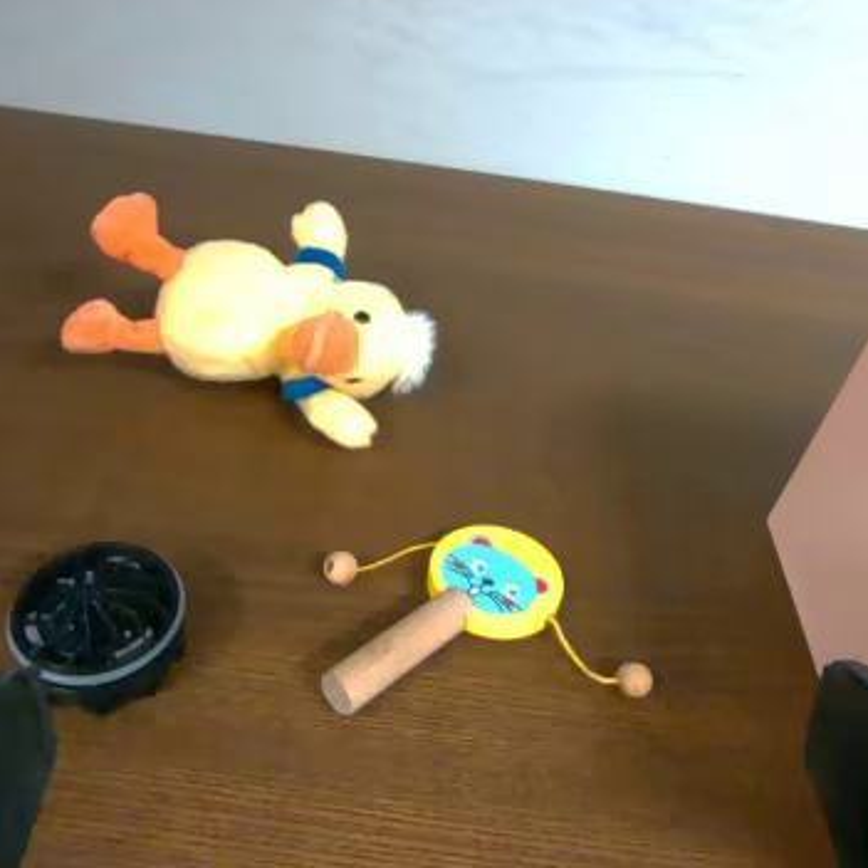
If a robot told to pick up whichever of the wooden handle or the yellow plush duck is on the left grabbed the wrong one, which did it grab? the wooden handle
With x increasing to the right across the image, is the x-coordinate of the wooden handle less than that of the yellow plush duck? no
